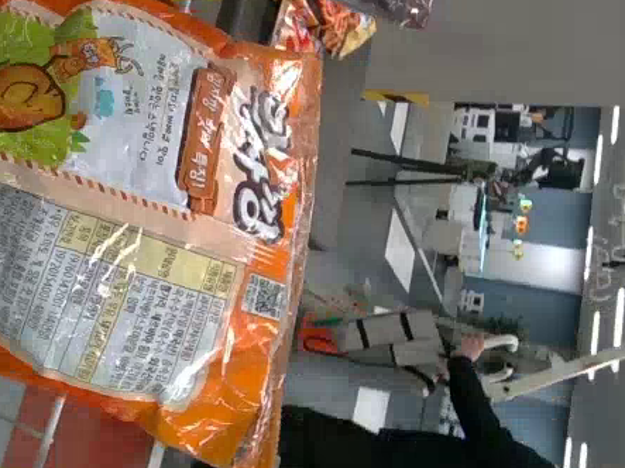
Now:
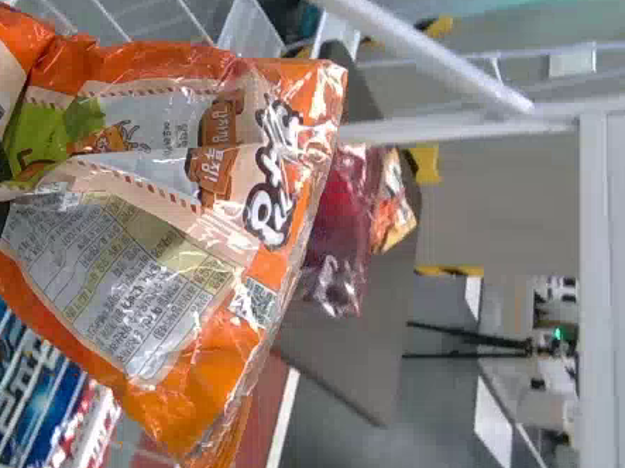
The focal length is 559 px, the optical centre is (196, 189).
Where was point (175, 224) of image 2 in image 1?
moved
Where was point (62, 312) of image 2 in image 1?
moved
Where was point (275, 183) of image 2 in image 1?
moved
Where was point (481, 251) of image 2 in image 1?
[430, 73]
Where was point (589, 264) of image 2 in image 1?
out of view
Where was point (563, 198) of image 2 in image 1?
[528, 13]
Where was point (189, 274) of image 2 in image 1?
moved
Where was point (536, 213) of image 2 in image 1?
[495, 31]
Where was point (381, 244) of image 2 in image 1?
[340, 49]
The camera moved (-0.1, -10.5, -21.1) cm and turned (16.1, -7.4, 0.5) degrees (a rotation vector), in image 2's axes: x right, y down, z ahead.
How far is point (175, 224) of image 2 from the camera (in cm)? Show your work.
Same point in image 1: it moved, so can't triangulate
Estimated depth ~ 15.9 cm
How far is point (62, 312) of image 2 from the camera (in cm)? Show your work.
Same point in image 1: it moved, so can't triangulate
Estimated depth ~ 15.8 cm
